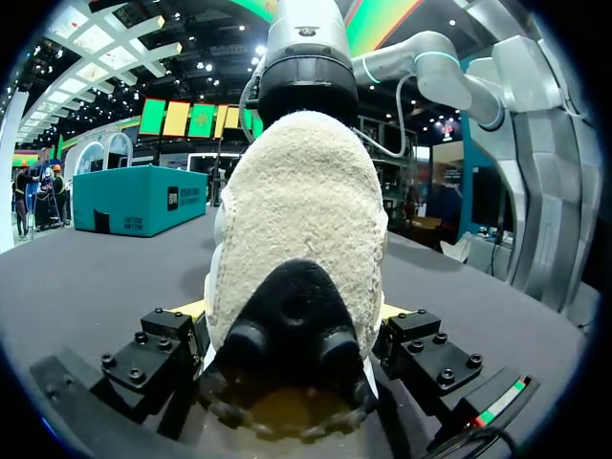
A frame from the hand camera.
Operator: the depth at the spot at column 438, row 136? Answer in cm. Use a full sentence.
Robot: The spot at column 438, row 136 sits 377.8 cm from the camera.
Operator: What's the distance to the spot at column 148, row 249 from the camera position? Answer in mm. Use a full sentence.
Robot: The spot at column 148, row 249 appears at a camera distance of 258 mm.
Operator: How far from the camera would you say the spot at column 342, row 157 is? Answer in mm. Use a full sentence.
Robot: The spot at column 342, row 157 appears at a camera distance of 76 mm.
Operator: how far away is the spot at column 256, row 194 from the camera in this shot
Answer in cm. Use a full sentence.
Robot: The spot at column 256, row 194 is at a depth of 7.3 cm.
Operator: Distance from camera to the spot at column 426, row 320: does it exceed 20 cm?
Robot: no
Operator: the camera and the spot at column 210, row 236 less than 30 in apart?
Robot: yes
